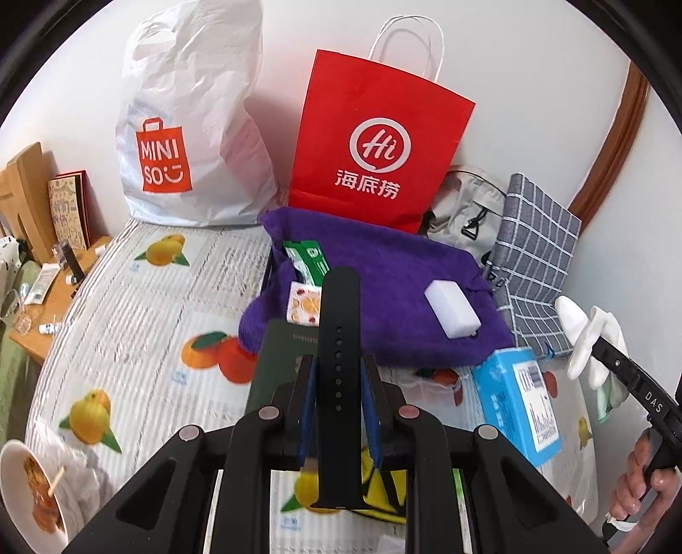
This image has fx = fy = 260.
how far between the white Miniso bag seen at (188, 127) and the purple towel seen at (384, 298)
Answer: Around 322 mm.
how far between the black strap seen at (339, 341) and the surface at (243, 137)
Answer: Around 282 mm.
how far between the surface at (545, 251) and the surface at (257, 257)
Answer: Around 510 mm.
